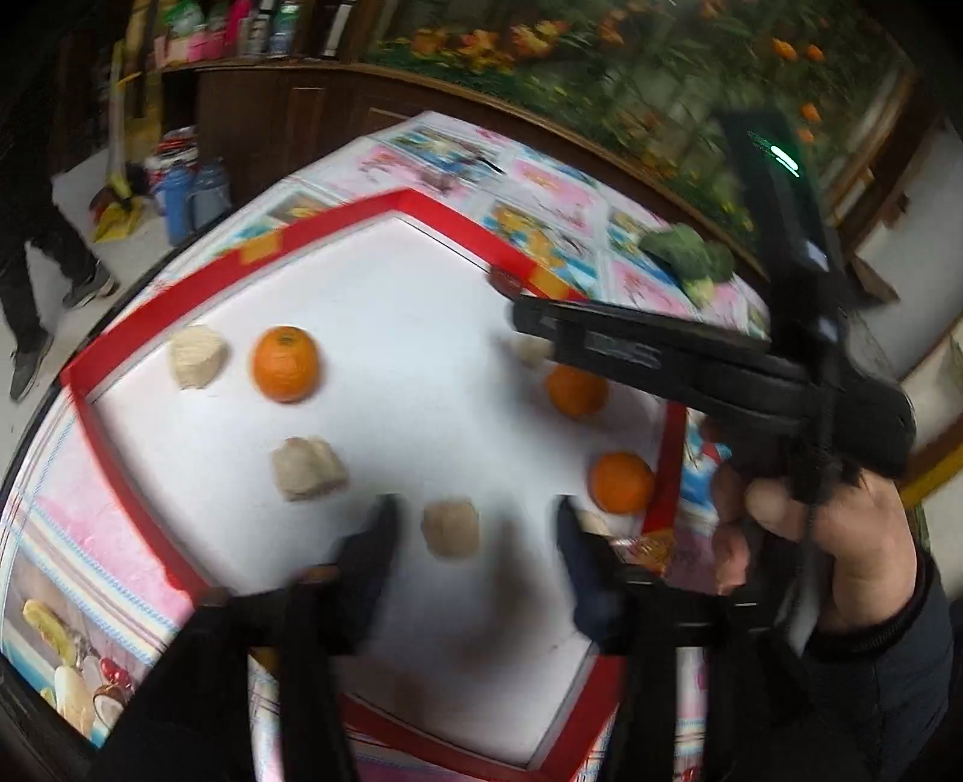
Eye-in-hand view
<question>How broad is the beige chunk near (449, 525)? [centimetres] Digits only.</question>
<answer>2.2</answer>
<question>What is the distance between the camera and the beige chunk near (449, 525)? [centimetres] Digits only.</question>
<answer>13.2</answer>
